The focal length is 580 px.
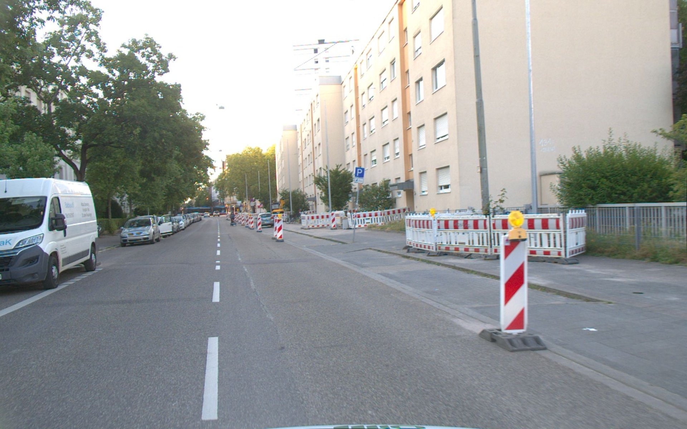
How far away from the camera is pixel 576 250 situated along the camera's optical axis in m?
13.8

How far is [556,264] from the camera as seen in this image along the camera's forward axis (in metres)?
13.4

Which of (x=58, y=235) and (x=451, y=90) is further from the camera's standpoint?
(x=451, y=90)

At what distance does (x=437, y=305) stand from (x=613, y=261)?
610cm

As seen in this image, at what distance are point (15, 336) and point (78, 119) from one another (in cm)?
2920

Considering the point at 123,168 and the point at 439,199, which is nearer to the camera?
the point at 439,199

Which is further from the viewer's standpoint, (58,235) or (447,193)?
(447,193)

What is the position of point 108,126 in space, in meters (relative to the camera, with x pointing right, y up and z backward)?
(-15.54, 5.24, -37.36)

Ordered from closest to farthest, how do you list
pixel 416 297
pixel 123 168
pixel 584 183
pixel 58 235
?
pixel 416 297, pixel 58 235, pixel 584 183, pixel 123 168

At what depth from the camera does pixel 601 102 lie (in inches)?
1221

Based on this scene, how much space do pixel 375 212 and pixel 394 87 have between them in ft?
30.6

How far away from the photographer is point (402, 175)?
136 feet

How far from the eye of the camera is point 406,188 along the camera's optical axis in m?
38.9

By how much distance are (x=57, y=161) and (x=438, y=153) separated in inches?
801

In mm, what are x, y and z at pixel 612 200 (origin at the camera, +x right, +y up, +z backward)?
(7546, 291, -16594)

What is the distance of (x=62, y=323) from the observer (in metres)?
8.43

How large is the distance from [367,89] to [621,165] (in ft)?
125

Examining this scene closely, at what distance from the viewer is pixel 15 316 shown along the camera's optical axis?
9.03 m

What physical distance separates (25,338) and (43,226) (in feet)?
18.7

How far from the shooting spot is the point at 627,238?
14.1 meters

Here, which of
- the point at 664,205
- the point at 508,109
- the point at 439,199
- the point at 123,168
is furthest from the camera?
the point at 123,168

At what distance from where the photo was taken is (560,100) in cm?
3062

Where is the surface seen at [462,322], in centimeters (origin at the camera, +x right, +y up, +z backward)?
(155, -145, -791)
